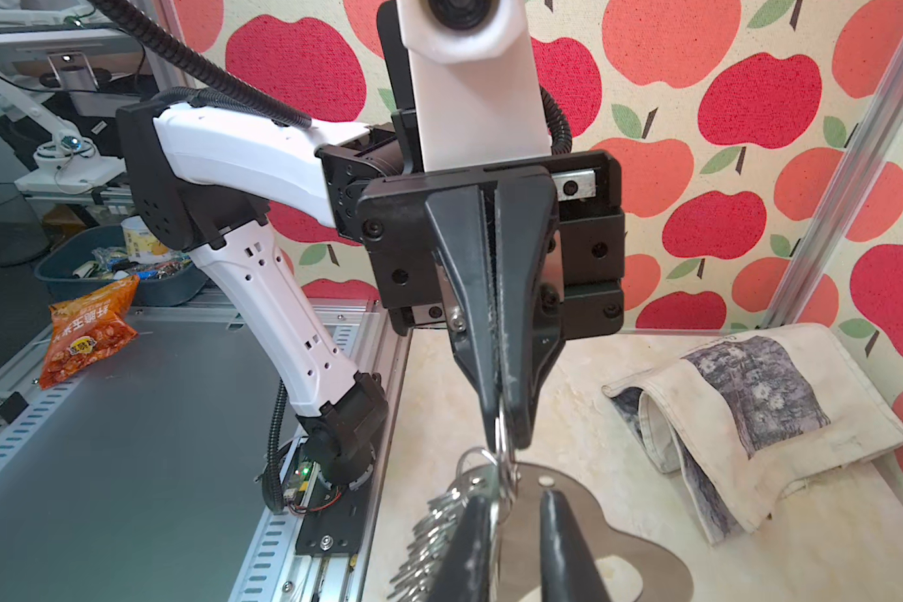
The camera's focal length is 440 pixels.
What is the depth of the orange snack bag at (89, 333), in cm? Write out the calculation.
Real span ≈ 10.0 cm
Edge pixels: (76, 299), (100, 359)
Span in the image = √((100 - 76)² + (359 - 299)²) = 65 px
Depth = focal length · real span / span in the image = 440 · 10.0 / 65 = 67.7 cm
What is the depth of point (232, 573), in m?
0.482
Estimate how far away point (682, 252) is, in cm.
80.1
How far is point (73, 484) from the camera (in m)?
0.541
